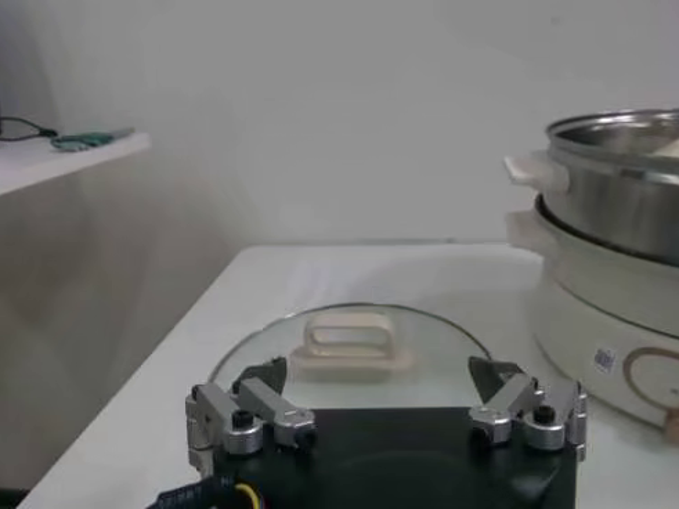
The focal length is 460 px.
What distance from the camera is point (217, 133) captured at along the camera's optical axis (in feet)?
2.463

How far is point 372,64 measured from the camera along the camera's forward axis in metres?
0.672

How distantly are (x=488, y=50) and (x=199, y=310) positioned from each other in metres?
0.540

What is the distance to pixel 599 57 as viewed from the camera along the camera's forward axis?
2.034 feet

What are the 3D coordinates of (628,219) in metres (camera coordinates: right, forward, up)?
(0.208, 0.317, 0.025)

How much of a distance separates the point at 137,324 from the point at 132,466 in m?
0.604

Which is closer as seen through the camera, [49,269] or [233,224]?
[233,224]

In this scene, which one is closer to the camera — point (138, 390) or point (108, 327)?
point (138, 390)

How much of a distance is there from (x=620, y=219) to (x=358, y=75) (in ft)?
1.533

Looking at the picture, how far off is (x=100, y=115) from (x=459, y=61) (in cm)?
58.8

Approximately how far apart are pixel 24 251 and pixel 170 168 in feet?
1.216

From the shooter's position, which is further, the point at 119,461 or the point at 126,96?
the point at 126,96

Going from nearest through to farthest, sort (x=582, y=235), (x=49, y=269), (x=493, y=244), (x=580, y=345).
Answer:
(x=582, y=235), (x=580, y=345), (x=493, y=244), (x=49, y=269)

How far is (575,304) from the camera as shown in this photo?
38.4 cm

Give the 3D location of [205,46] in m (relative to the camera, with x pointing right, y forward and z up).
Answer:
(-0.204, 0.702, 0.318)

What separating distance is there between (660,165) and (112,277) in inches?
35.13

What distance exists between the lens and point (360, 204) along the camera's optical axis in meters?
0.760

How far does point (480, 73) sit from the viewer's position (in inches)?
25.71

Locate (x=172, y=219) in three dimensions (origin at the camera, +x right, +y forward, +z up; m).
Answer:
(-0.299, 0.825, 0.063)

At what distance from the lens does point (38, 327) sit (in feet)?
3.179

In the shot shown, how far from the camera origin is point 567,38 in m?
0.617

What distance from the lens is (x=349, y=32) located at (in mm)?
661

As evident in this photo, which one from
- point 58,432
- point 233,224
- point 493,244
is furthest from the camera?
point 58,432
